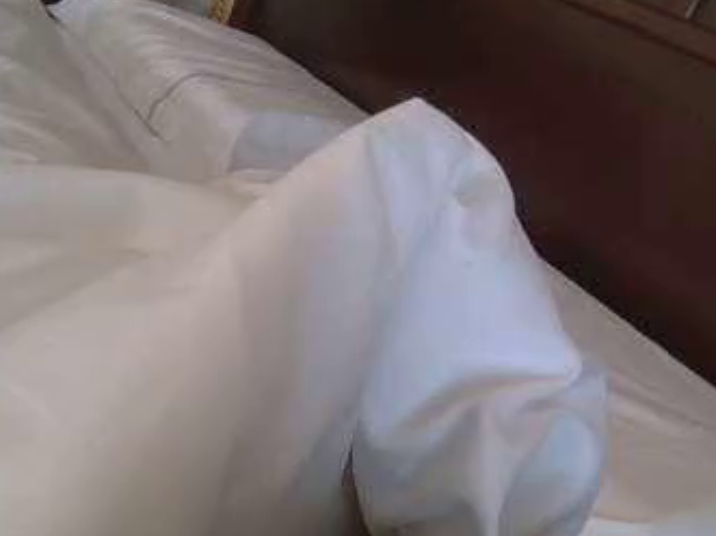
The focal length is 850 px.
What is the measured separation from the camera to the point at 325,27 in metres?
1.739

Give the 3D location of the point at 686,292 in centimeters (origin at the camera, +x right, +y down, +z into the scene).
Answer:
(39.6, 3.0, 101.4)

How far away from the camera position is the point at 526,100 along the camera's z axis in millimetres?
1267

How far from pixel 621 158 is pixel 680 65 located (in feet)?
0.426

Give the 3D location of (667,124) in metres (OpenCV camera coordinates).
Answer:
(0.384, -0.177, 1.068)

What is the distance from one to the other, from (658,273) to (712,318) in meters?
0.096

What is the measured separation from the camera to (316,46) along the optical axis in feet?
5.782

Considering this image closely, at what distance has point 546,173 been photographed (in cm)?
121.8

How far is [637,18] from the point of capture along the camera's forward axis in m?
1.119

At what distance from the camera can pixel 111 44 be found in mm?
1525

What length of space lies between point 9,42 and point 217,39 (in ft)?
2.053

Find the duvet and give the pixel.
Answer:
(457, 409)

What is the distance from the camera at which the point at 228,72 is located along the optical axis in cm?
140.1

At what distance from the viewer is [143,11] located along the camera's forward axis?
160.0 centimetres
